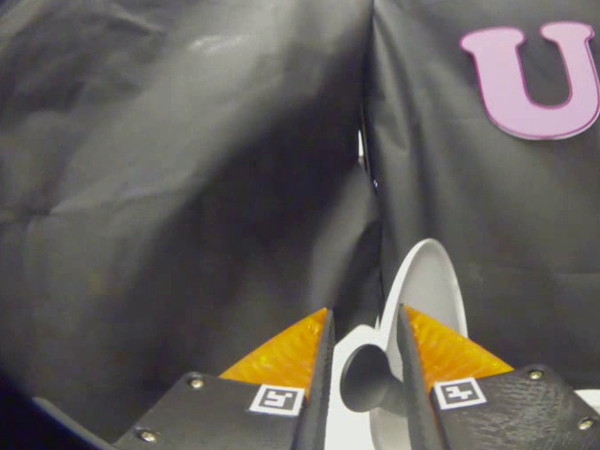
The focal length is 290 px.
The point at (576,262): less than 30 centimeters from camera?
no
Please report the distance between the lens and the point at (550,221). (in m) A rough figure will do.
0.42
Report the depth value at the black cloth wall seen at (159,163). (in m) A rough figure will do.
0.30
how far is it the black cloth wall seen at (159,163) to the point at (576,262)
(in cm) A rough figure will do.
73
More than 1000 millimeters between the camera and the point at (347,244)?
no
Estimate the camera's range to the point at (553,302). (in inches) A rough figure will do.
16
